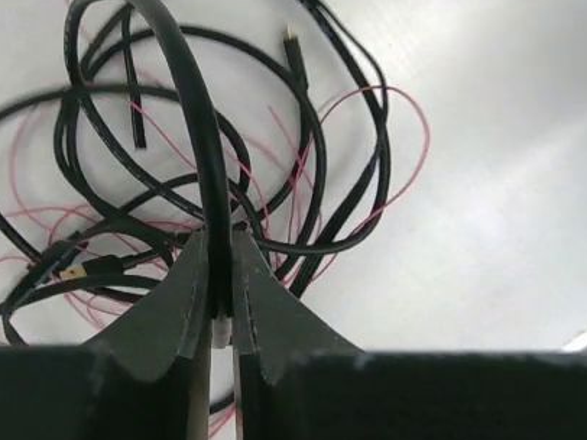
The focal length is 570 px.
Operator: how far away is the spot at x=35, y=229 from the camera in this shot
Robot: 0.312 m
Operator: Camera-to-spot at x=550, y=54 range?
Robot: 0.303 m
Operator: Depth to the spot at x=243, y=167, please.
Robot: 0.297 m
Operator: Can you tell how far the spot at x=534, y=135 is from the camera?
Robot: 0.311 m
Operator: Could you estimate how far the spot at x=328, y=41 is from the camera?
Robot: 0.298 m
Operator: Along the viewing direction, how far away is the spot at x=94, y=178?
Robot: 0.307 m
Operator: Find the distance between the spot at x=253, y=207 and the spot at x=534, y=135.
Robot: 0.152 m
